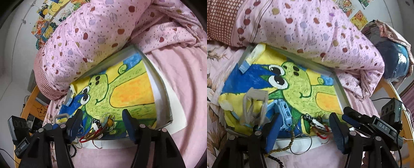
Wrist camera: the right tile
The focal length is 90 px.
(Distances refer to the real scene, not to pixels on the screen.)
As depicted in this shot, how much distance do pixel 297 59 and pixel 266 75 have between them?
5.05 inches

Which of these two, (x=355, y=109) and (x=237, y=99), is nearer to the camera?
(x=237, y=99)

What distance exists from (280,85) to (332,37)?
19.5cm

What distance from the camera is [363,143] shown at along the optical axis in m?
0.063

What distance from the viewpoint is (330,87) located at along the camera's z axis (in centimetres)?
37.2

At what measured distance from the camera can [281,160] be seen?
119mm

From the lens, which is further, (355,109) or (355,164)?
(355,109)

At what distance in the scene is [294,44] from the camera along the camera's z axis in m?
0.222

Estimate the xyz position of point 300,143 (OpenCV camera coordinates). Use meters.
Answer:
(-0.018, 0.122, 0.164)

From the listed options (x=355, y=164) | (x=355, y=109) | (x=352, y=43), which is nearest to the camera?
(x=355, y=164)

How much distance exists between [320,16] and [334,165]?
0.395 m

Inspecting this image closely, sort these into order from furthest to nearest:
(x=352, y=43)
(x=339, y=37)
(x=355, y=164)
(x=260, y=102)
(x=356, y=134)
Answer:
1. (x=352, y=43)
2. (x=339, y=37)
3. (x=260, y=102)
4. (x=356, y=134)
5. (x=355, y=164)

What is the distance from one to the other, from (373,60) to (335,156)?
1.237ft

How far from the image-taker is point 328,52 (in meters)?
0.262

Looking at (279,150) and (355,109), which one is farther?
(355,109)

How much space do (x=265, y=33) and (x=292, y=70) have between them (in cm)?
14.7

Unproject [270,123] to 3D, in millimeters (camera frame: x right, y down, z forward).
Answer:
(-41, 41, 86)

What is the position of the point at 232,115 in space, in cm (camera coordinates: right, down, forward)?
(-11.6, 4.6, 10.0)

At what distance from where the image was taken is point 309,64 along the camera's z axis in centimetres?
34.2

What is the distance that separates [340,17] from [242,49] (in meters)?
0.334

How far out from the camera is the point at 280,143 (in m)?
0.142

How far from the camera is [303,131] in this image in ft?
0.604

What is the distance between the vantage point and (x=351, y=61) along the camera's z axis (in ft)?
0.996
